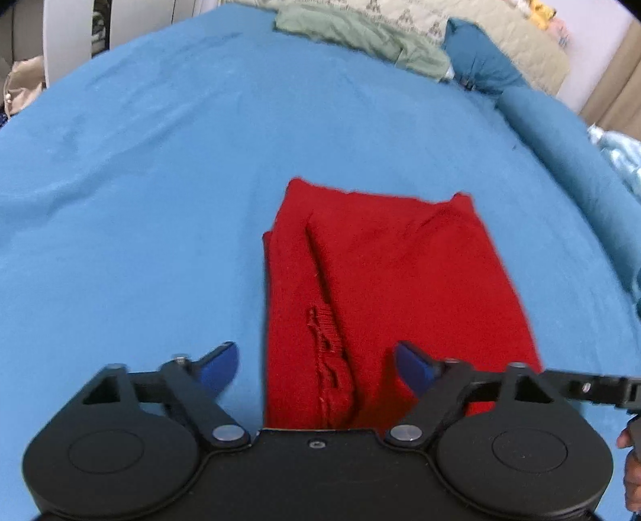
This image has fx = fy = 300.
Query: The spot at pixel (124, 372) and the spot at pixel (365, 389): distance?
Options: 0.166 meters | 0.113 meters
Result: 0.113 meters
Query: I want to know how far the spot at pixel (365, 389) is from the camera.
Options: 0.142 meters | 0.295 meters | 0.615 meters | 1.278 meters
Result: 0.142 meters
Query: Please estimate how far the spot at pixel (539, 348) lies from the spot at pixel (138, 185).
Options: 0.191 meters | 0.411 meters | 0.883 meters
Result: 0.411 meters
